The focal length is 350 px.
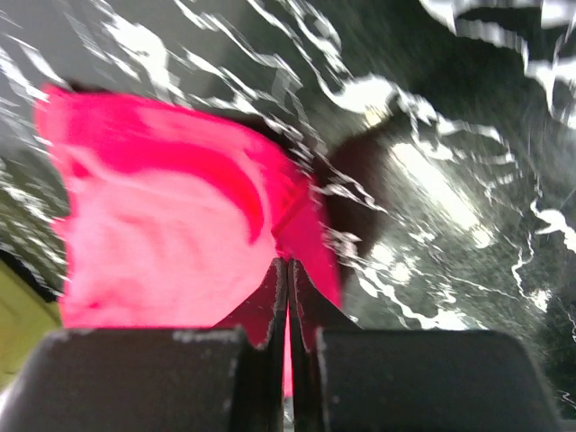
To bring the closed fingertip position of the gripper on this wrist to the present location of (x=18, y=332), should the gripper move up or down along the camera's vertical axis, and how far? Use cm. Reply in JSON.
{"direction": "down", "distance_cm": 18.0}

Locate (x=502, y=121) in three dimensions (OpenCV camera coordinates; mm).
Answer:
(84, -39, 139)

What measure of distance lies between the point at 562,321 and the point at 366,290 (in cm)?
10.6

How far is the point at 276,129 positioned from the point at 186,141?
0.209 feet

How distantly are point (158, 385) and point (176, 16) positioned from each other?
0.200 m

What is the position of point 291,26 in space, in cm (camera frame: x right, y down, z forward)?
(0.0, -8.7, 15.8)

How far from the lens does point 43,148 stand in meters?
0.340

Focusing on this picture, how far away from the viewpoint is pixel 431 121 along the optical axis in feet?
0.501

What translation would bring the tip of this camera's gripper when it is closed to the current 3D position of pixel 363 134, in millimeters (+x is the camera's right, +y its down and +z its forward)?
(37, -61, 22)

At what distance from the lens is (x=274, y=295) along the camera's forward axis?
10.0cm

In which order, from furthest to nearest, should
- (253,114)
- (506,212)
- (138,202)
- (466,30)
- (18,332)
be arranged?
(18,332), (138,202), (253,114), (506,212), (466,30)

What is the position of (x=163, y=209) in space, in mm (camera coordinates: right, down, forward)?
(-93, -8, 256)

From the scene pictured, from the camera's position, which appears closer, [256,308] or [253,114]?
[256,308]

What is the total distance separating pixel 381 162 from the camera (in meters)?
0.176

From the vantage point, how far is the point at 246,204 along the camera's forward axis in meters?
0.217

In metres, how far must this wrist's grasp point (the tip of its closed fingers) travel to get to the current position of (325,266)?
0.080

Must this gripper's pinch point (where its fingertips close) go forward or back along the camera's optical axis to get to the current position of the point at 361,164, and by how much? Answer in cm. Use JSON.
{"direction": "forward", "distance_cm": 3.3}

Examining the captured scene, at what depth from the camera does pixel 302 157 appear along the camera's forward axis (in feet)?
0.646

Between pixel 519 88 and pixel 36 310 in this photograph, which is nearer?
pixel 519 88

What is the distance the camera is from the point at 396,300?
0.749ft

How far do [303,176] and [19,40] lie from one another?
9.51 inches

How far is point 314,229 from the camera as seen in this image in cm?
20.9

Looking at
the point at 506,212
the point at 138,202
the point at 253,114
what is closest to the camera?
the point at 506,212

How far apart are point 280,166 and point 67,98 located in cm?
18.1

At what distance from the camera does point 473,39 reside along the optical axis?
0.128m

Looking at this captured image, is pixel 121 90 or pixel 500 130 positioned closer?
pixel 500 130

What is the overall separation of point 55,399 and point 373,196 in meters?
0.174
